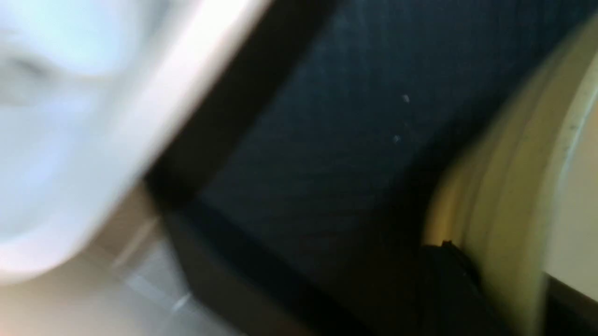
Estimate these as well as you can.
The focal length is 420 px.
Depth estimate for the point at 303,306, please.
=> Maybe 22.9 cm.
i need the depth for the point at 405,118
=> 22.8 cm from the camera.
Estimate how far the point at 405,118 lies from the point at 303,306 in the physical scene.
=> I get 11.6 cm.
